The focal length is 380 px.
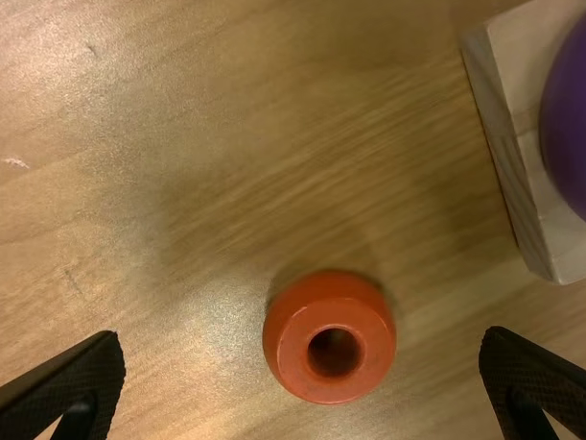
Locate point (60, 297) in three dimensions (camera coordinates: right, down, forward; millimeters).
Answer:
(-79, 26, 126)

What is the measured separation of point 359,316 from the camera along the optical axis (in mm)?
115

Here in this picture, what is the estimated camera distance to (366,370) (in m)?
0.118

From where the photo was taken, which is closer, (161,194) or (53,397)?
(53,397)

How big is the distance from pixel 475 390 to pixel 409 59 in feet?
0.413

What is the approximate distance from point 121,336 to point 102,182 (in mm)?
54

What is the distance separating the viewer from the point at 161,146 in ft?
0.386

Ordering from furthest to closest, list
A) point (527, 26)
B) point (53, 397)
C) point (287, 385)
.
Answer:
point (287, 385), point (527, 26), point (53, 397)

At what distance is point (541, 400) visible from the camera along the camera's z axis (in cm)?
6.1

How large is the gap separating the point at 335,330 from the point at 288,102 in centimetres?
7.9

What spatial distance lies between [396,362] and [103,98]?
0.136 metres

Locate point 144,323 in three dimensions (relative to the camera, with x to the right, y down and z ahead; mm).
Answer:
(-52, 36, 131)

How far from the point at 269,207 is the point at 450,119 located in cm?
6.6

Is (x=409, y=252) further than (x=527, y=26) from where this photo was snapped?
Yes

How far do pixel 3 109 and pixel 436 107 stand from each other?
135mm

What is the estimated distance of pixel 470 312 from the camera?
0.139 metres

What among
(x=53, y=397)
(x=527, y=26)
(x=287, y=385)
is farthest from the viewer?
(x=287, y=385)

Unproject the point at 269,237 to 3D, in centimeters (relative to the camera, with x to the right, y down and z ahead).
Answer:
(-0.8, 0.6, 12.7)

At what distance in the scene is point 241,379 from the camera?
138 mm

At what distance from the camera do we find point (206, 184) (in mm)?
122

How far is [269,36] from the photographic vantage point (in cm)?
11.3

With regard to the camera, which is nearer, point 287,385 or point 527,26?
point 527,26

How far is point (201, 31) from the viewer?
4.37 inches
